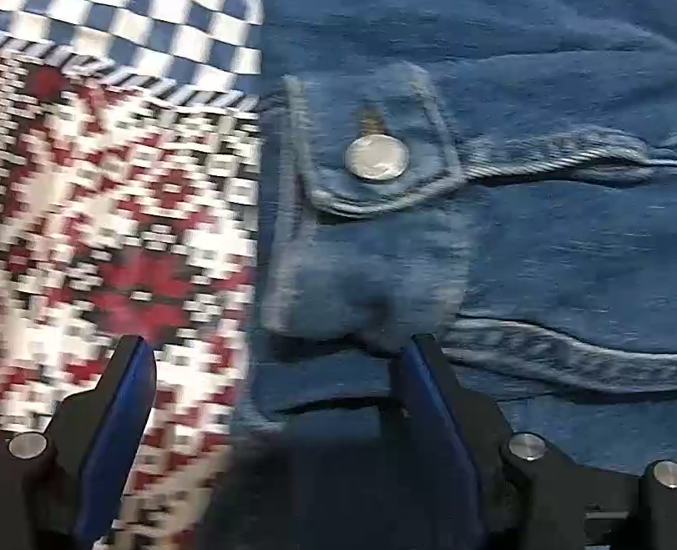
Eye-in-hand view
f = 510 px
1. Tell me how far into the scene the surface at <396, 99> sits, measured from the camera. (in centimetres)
About 15.4 cm.
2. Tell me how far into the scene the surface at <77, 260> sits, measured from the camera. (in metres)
The surface at <77, 260> sits about 0.168 m away.
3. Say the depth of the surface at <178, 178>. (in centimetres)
About 18.8 cm.
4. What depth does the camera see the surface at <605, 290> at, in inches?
The depth is 5.5 in.
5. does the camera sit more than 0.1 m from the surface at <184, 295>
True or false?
True
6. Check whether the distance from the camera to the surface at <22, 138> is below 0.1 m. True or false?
False
